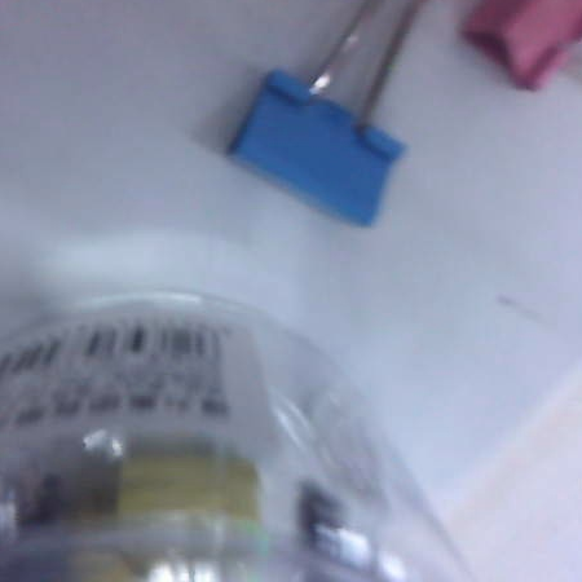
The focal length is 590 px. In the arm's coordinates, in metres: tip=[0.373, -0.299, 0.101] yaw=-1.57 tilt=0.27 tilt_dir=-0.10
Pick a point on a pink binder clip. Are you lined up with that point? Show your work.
Pink binder clip: pixel (541, 7)
Where the gripper would land: (188, 434)
Offset right in the picture ≈ 0.054 m
Offset up in the picture ≈ 0.079 m
Picture right, in the arm's axes = (cos(yaw), sin(yaw)) = (cos(-1.57), sin(-1.57)) = (0.001, -1.000)
Picture up, in the arm's axes = (-sin(yaw), cos(yaw)) = (1.000, 0.001)
Move = offset right × picture right + offset up × picture up = 0.054 × (0.001, -1.000) + 0.079 × (1.000, 0.001) = (0.079, -0.054) m
Goal = tip + move = (0.373, -0.299) + (0.079, -0.054) = (0.452, -0.353) m
Distance to move = √(0.079² + (-0.054)²) = 0.096 m
Lined up (within 0.02 m)? 0.096 ≥ 0.02, so no
